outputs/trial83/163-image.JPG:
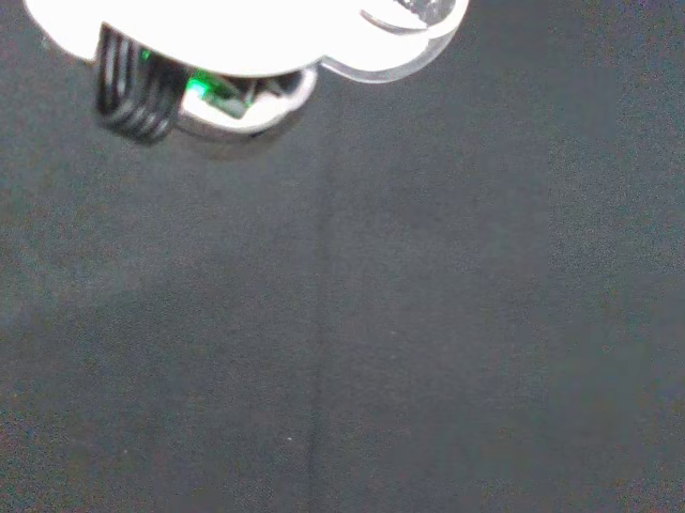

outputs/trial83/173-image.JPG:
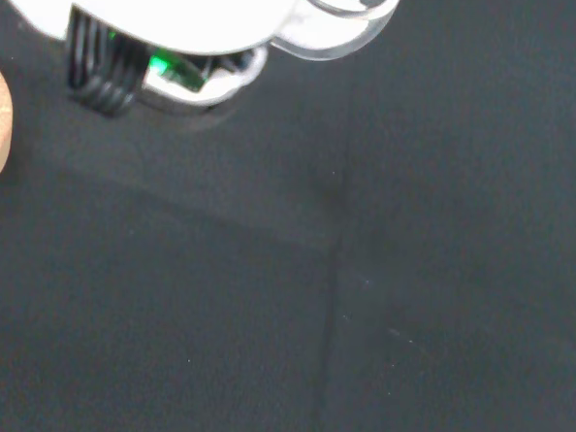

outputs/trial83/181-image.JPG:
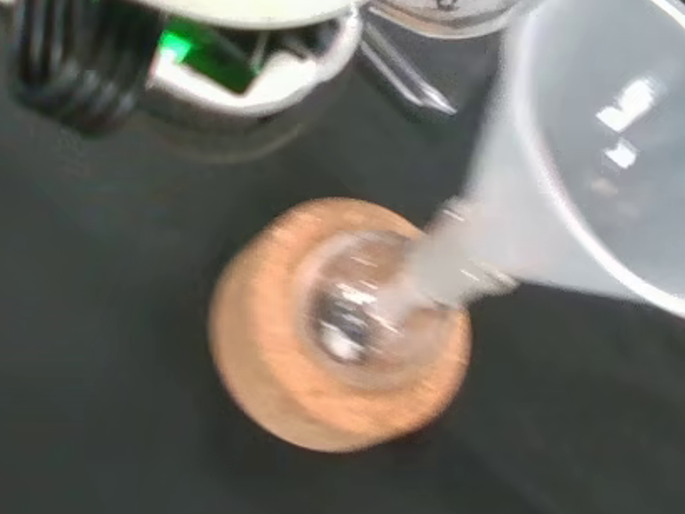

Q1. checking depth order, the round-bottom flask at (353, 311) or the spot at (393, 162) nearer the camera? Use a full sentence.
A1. The nearer to the camera, of the round-bottom flask at (353, 311) and the spot at (393, 162), is the round-bottom flask at (353, 311).

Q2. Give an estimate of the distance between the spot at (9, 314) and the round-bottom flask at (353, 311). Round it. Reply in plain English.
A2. Straight-line distance, the spot at (9, 314) to the round-bottom flask at (353, 311): 10 cm.

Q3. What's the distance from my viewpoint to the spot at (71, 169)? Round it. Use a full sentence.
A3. The spot at (71, 169) is at a depth of 32 cm.

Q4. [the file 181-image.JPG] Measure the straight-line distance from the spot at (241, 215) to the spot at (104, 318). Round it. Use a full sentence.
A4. A string stretched from the spot at (241, 215) to the spot at (104, 318) would measure 6 cm.

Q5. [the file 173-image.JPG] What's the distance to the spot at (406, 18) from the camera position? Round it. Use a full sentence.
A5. By my estimate, the spot at (406, 18) is 45 cm from the camera.

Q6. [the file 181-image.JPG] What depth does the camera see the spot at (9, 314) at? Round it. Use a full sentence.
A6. By my estimate, the spot at (9, 314) is 30 cm from the camera.

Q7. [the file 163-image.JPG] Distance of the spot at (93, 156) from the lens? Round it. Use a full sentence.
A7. The camera's distance to the spot at (93, 156) comes out to 26 cm.

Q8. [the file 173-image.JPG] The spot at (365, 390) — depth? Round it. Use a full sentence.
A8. The estimated depth of the spot at (365, 390) from the camera is 33 cm.

